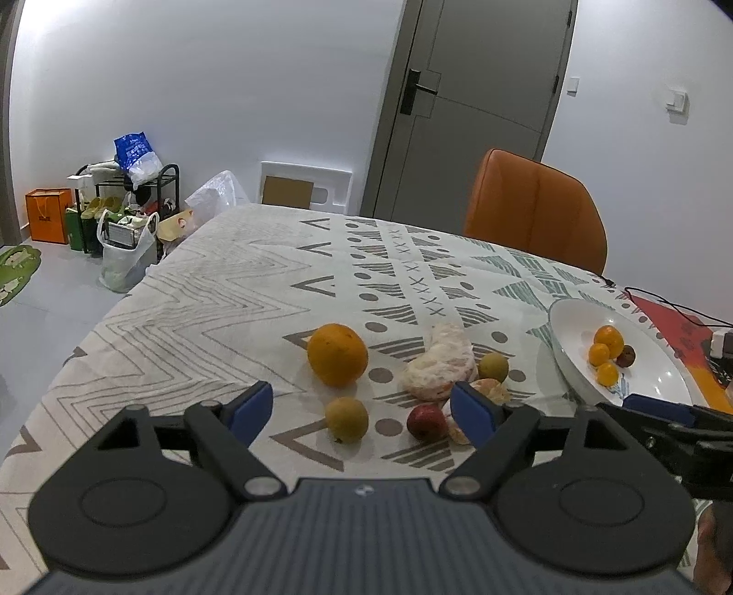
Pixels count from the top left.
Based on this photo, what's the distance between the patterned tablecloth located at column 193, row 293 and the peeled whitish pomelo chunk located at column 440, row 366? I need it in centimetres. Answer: 22.0 centimetres.
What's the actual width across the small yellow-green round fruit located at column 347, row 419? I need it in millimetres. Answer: 26 millimetres.
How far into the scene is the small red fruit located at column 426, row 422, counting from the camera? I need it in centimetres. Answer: 19.8 centimetres.
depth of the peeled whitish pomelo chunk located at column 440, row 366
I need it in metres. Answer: 0.245 metres.
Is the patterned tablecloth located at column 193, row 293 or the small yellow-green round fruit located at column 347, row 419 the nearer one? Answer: The small yellow-green round fruit.
